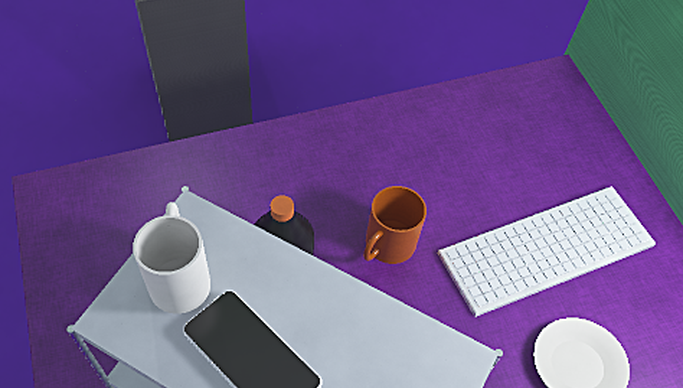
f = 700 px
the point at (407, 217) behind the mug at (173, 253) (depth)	0.45 metres
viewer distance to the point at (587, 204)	1.29 metres
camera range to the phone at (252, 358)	0.73 metres
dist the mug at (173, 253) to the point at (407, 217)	0.54 metres
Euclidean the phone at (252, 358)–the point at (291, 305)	0.08 metres
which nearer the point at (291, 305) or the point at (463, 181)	the point at (291, 305)
